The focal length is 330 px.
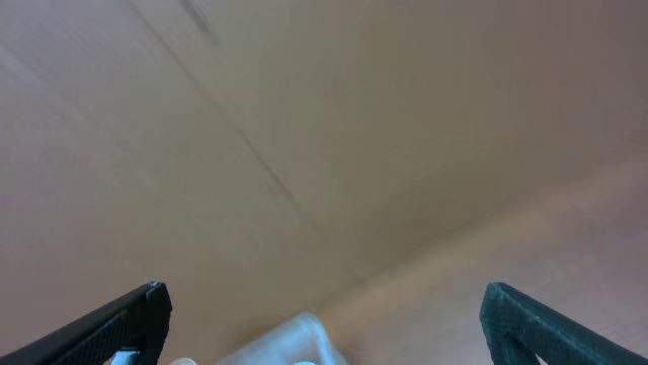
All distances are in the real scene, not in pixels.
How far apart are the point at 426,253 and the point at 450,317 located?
0.419 feet

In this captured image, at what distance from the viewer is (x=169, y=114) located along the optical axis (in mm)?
414

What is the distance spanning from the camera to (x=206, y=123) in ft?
1.403

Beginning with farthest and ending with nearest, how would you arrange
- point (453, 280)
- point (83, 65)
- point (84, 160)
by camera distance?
point (453, 280)
point (84, 160)
point (83, 65)

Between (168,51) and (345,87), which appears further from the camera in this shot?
(345,87)

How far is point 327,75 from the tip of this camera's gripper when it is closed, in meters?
0.368

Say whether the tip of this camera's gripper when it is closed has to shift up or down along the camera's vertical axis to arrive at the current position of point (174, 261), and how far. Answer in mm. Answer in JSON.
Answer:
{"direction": "down", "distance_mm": 97}

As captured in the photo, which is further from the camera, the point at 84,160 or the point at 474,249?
the point at 474,249

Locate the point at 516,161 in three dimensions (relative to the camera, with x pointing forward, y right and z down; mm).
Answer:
(555, 333, -33)

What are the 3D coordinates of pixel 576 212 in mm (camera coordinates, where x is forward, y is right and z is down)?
(560, 440, 54)

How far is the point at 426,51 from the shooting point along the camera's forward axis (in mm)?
426

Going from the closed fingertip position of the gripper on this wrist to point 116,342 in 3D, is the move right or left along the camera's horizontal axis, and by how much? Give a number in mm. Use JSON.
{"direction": "left", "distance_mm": 45}

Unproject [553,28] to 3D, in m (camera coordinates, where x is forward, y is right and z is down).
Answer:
(0.438, 0.313, -0.205)

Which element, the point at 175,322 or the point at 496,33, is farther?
the point at 175,322

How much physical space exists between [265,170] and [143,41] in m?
0.218

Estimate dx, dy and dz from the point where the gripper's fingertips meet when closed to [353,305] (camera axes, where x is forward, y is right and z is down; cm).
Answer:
(57.3, 6.7, 21.8)

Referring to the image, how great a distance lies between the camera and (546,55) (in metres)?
0.456

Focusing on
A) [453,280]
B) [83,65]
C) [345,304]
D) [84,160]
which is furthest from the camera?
[345,304]

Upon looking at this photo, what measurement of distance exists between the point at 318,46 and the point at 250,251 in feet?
1.136

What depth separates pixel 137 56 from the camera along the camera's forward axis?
375 millimetres

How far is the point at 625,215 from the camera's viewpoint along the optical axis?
1.697 ft

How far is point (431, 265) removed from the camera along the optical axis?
0.637 meters

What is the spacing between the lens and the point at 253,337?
2.274 feet

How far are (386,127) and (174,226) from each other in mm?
353

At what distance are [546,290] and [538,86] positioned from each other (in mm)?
311

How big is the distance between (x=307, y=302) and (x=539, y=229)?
0.450m

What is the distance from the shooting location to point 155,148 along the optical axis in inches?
17.10
